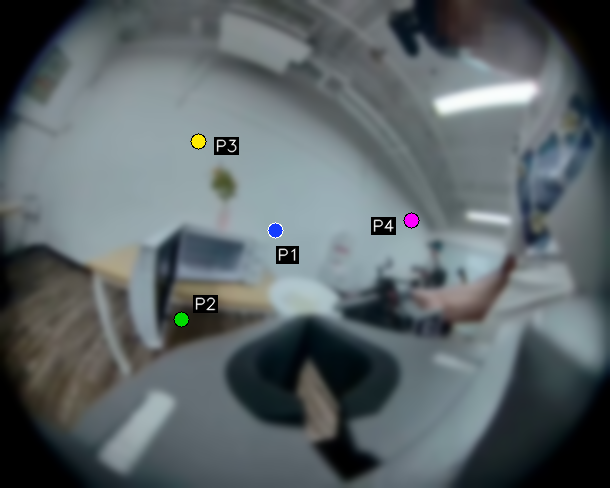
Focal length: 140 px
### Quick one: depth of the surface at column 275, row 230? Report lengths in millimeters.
1557 mm

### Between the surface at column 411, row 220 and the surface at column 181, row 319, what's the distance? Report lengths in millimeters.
4463 mm

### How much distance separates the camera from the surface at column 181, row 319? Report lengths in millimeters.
995 mm

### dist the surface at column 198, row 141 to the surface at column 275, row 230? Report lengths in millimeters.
1221 mm

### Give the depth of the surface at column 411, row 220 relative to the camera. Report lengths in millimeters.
3058 mm

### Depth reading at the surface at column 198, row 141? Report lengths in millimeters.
1019 mm

